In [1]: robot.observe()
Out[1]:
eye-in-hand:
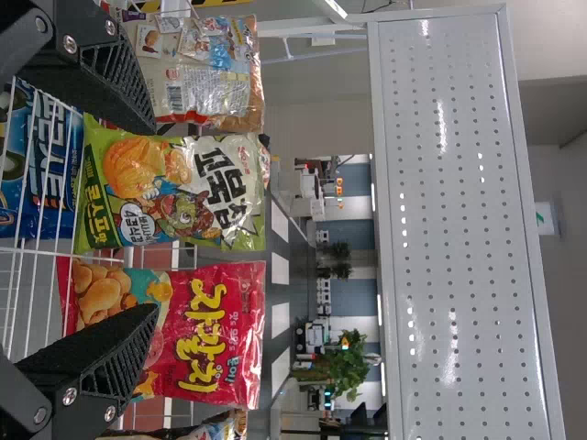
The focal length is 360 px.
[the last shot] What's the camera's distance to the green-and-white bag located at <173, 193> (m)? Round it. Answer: Roughly 0.43 metres.
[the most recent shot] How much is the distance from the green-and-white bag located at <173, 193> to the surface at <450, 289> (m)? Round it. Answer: Roughly 0.35 metres.
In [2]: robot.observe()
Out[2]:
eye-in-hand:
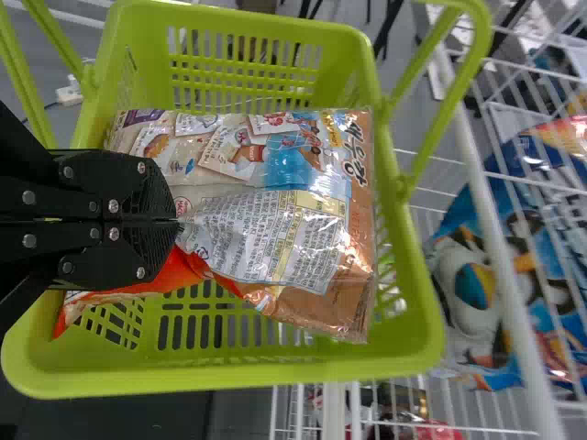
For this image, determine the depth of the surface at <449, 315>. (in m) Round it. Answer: Roughly 0.44 metres.
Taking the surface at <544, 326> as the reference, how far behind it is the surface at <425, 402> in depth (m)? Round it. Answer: Roughly 0.32 metres.
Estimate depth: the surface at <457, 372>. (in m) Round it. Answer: Roughly 0.45 metres.
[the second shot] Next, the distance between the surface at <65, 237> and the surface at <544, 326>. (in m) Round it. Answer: Roughly 0.40 metres.
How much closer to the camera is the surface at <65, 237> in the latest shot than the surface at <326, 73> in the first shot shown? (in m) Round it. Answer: 1.67 metres.
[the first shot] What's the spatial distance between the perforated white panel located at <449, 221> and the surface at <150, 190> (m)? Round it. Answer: Roughly 0.36 metres.
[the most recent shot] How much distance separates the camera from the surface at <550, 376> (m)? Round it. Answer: Roughly 0.34 metres.
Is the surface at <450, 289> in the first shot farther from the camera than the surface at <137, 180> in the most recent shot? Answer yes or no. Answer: Yes.
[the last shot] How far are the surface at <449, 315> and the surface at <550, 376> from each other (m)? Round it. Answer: Roughly 0.12 metres.
